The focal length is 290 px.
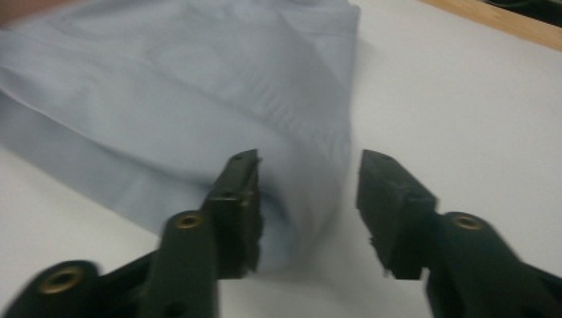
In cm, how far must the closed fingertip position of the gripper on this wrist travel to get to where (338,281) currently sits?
8.6

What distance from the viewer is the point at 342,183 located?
203 millimetres

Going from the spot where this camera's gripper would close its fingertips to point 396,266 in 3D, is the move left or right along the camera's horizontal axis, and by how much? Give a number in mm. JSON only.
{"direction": "right", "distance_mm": 22}

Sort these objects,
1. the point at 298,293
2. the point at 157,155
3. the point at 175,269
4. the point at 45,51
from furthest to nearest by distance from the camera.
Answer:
1. the point at 45,51
2. the point at 157,155
3. the point at 298,293
4. the point at 175,269

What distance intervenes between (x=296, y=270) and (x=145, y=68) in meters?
0.234

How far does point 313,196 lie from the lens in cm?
19.6

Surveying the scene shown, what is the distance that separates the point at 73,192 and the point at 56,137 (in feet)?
0.207

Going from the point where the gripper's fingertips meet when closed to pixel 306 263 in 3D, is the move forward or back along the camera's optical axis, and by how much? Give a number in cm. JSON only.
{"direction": "forward", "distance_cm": 6.0}

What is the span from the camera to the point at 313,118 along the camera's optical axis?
0.783ft

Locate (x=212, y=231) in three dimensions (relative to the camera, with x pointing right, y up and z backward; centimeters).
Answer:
(-1.6, -1.7, -7.0)

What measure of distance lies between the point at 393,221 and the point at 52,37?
387 mm

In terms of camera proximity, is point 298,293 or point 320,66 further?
point 320,66

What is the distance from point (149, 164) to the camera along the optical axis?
0.215m

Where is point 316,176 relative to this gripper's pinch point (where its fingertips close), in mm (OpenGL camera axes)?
(17, -4, -93)

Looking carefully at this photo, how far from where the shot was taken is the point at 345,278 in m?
0.167

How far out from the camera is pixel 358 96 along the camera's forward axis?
0.829 feet

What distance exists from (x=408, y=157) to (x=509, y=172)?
0.232ft

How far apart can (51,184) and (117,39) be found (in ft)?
0.590

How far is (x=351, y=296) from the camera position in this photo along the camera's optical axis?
162 mm

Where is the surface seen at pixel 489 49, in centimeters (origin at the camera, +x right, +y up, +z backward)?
(21.4, 11.2, -29.1)

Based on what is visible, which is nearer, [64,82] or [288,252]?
[288,252]

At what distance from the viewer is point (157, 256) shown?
0.197 ft

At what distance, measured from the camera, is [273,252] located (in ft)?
0.571

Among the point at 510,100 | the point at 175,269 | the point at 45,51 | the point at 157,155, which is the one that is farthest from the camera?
the point at 45,51

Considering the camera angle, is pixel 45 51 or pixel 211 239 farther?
pixel 45 51

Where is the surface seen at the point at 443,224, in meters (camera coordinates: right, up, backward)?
(0.039, -0.015, -0.068)

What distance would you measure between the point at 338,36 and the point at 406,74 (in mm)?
78
